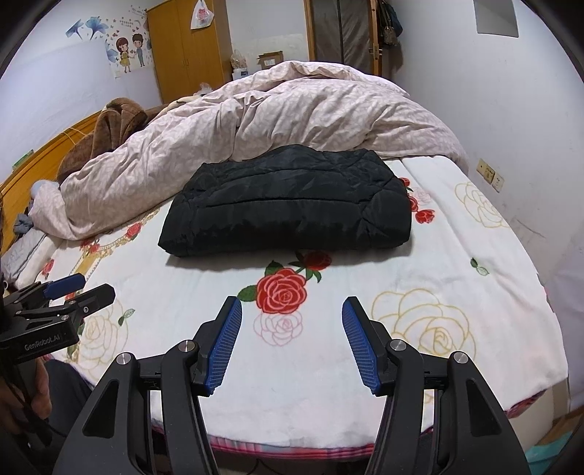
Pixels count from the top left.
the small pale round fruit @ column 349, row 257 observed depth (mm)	Not found
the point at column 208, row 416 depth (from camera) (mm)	229
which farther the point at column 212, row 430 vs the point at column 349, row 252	point at column 349, row 252
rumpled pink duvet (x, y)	column 292, row 117
